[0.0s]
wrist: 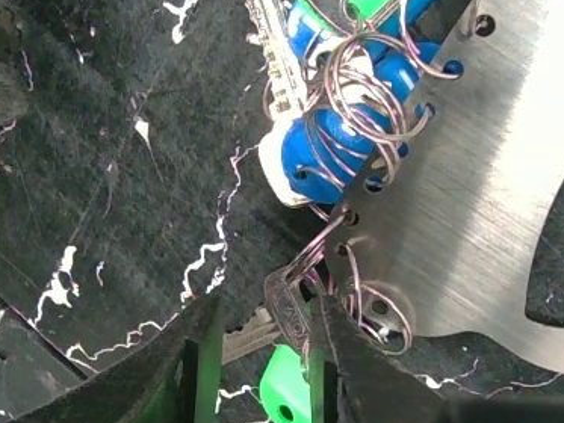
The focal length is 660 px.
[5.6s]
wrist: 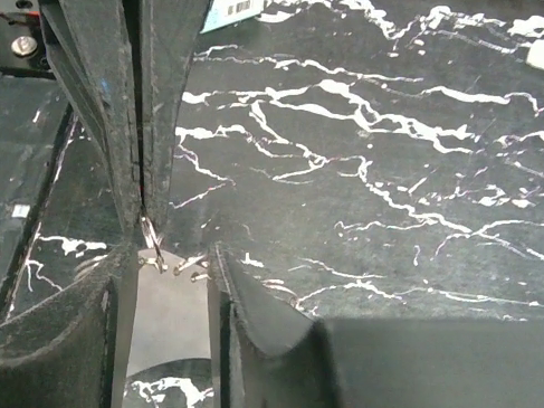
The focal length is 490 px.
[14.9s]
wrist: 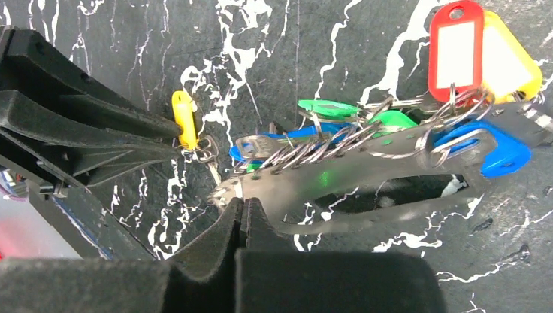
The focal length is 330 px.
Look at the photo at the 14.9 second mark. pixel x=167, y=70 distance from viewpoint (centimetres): 26.6
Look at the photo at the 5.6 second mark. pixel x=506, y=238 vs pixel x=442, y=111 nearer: pixel x=506, y=238
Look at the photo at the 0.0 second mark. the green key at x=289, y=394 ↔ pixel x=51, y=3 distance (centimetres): 12.5
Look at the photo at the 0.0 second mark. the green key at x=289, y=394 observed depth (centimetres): 18.7
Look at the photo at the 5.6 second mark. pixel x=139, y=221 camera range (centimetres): 15.3
